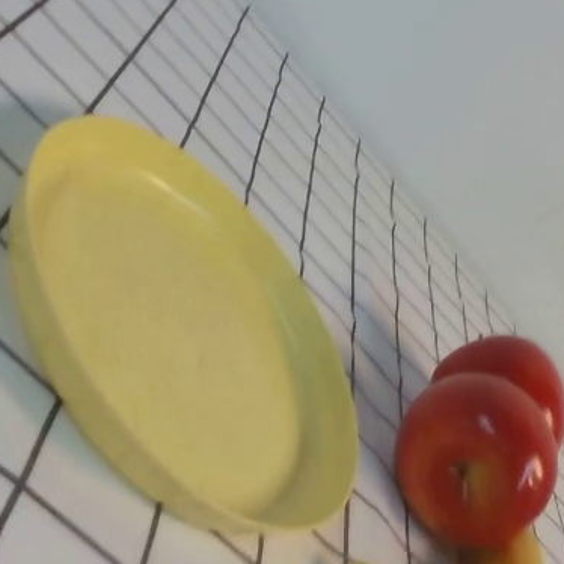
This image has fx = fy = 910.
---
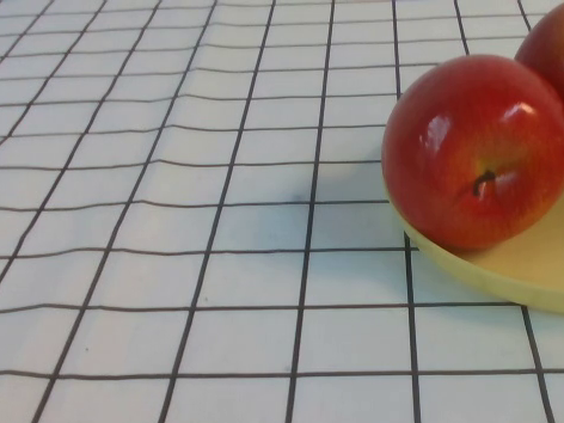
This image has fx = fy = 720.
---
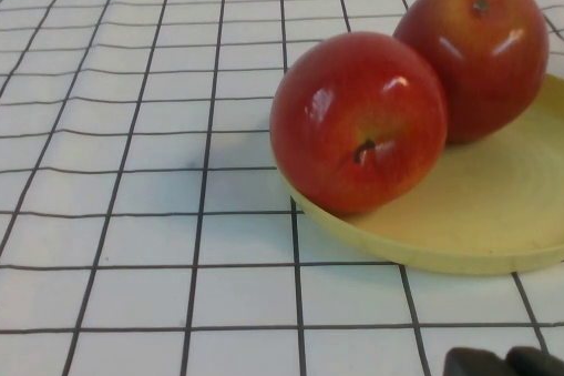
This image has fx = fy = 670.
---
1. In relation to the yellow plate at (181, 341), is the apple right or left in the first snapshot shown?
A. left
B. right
B
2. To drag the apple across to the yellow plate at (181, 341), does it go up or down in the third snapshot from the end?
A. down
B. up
B
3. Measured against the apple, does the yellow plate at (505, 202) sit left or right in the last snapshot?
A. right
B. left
A
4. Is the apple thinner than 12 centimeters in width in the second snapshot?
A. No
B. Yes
B
